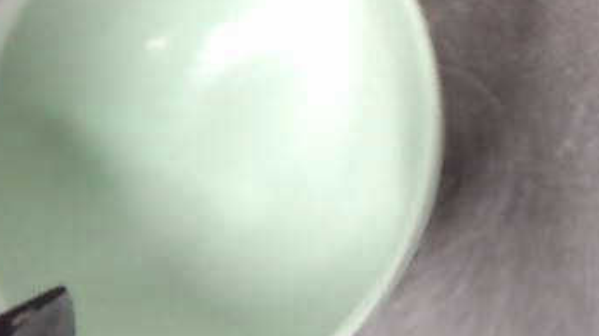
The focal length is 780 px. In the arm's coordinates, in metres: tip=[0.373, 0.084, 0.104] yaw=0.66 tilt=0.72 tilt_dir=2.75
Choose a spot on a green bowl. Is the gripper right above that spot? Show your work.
Green bowl: pixel (199, 130)
Where the gripper would land: (471, 324)
Offset right in the picture ≈ -0.081 m
Offset up in the picture ≈ 0.059 m
Picture right, in the arm's axes = (cos(yaw), sin(yaw)) = (cos(0.66), sin(0.66)) = (0.790, 0.613)
Picture up, in the arm's axes = (-sin(yaw), cos(yaw)) = (-0.613, 0.790)
Move = offset right × picture right + offset up × picture up = -0.081 × (0.790, 0.613) + 0.059 × (-0.613, 0.790) = (-0.100, -0.003) m
Goal = tip + move = (0.373, 0.084) + (-0.100, -0.003) = (0.273, 0.081) m
Distance to move = √((-0.100)² + (-0.003)²) = 0.100 m
Lined up (within 0.02 m)? 0.100 ≥ 0.02, so no
